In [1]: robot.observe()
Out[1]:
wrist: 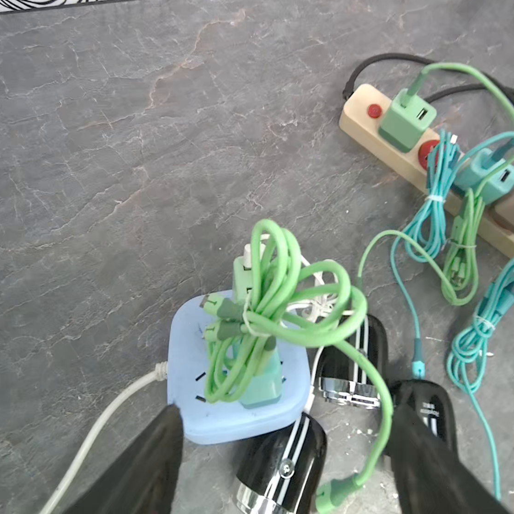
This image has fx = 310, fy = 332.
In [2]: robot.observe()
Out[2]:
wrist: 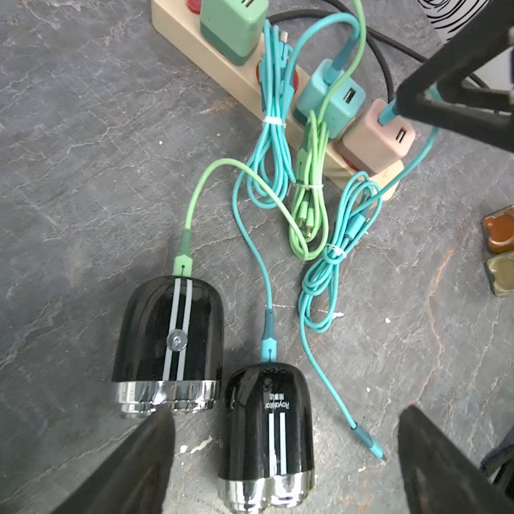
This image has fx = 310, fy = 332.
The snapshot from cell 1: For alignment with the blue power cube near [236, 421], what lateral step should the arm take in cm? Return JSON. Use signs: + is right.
{"right_cm": -3}
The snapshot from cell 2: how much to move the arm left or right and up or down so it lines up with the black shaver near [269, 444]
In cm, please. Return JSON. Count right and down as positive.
{"right_cm": -1, "down_cm": 8}
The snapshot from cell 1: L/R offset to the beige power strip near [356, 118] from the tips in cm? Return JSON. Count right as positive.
{"right_cm": 8}
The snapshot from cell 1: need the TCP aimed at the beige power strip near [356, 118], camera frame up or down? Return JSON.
{"result": "up"}
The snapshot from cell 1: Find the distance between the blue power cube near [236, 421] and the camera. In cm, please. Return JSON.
{"result_cm": 20}
